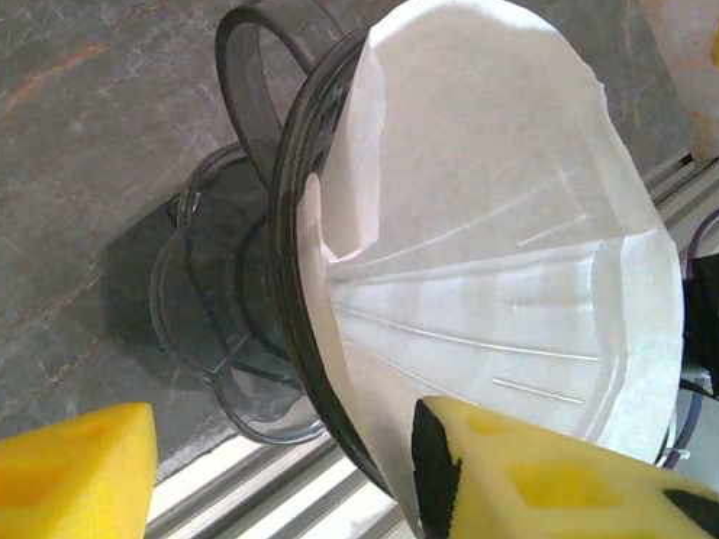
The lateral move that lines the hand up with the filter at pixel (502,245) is six centimetres to the right.
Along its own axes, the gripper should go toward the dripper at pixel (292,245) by zero centimetres to the right and three centimetres up.
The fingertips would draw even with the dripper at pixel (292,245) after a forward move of one centimetre.
